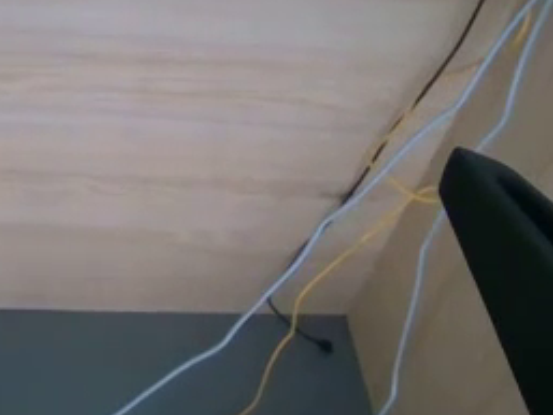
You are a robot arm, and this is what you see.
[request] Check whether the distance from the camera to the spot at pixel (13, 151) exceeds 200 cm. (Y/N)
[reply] N.
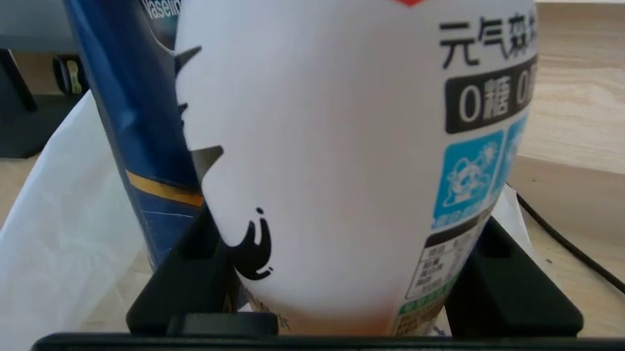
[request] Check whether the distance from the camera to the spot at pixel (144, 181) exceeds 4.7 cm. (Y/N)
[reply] Y.
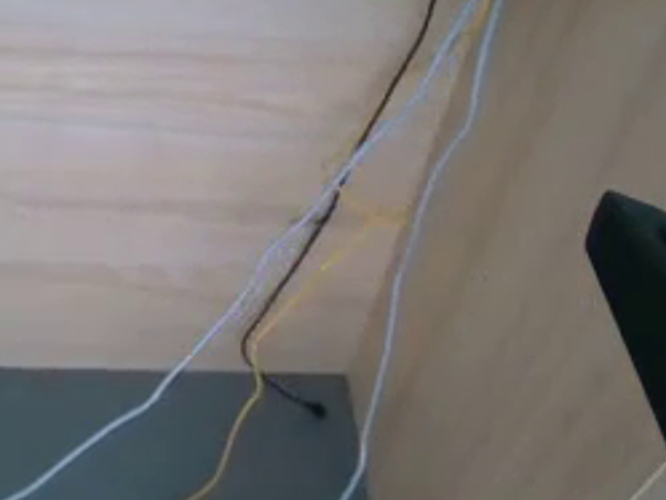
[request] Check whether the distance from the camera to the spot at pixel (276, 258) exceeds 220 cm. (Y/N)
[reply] N.
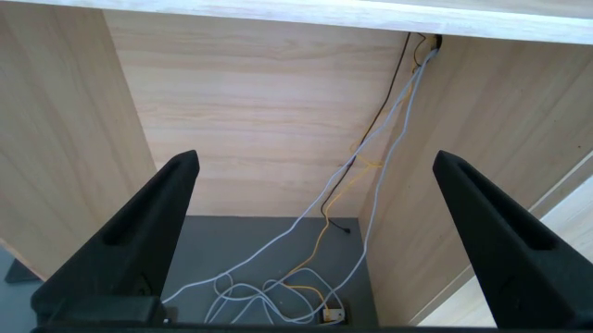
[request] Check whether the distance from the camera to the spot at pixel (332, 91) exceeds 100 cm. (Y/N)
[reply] N.
